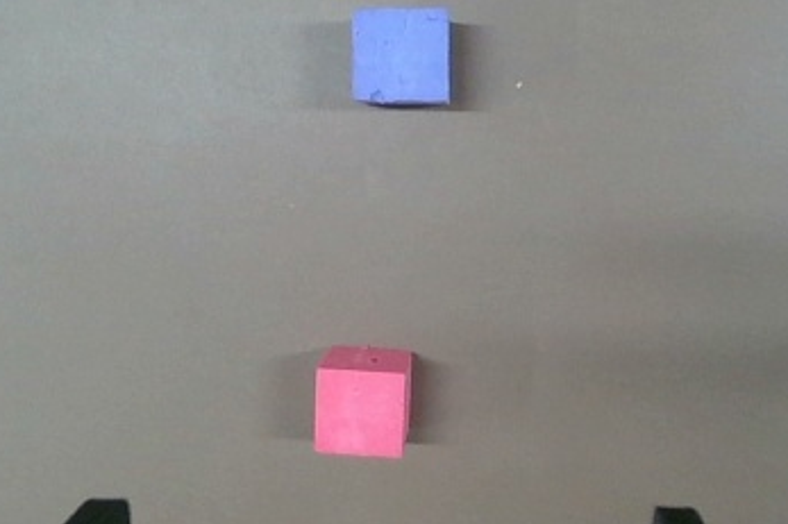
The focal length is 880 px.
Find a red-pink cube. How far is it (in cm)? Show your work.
Position in the image: (366, 404)
Edges: (358, 457), (367, 346)
Size in pixels = sqrt((367 - 358)^2 + (457 - 346)^2) = 111 px
Physical size ≈ 7.8 cm
Depth = focal length * physical size / size in pixels = 880 * 7.8 / 111 = 61.8 cm
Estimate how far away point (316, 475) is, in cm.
65.4
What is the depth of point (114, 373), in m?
0.65
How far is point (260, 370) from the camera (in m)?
0.65
